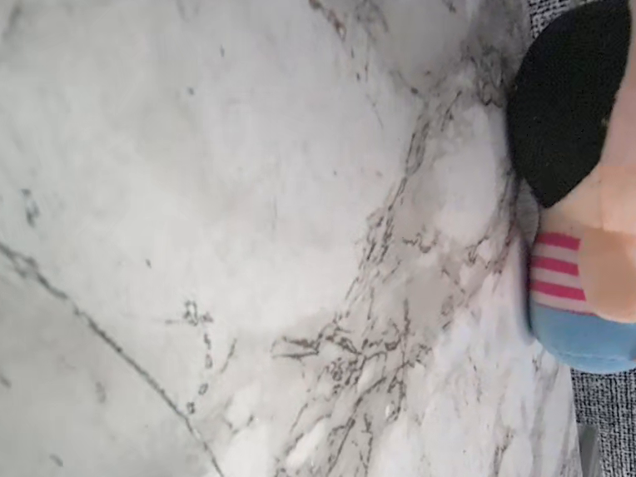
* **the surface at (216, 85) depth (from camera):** 12.1 centimeters.
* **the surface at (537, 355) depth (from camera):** 35.4 centimeters.
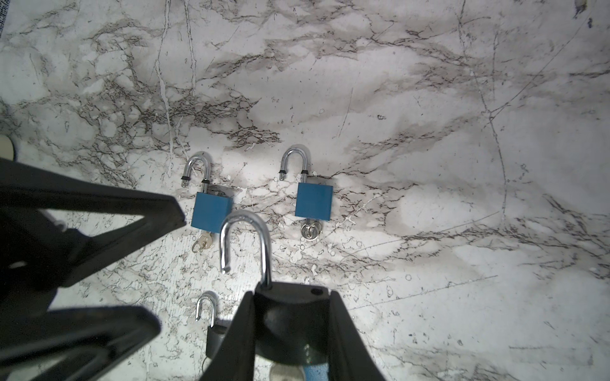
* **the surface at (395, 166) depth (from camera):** 22.0 centimeters.
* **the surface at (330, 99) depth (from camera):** 24.1 centimeters.
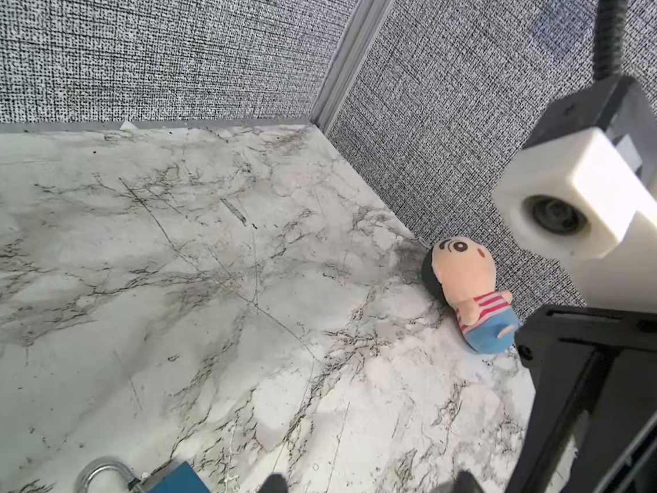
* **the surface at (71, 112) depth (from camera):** 50.1 centimeters.
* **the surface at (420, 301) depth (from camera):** 56.2 centimeters.
